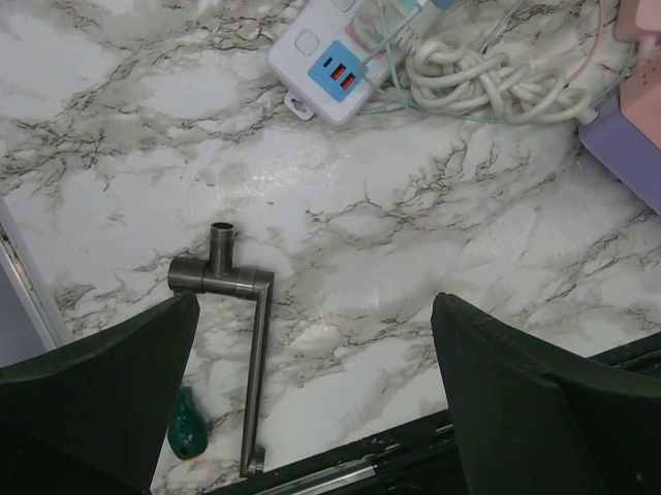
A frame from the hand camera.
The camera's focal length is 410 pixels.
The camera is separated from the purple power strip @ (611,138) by 295 millimeters.
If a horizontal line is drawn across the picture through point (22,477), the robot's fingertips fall above it.
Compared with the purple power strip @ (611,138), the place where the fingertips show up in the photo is lower.
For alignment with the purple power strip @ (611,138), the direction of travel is right.
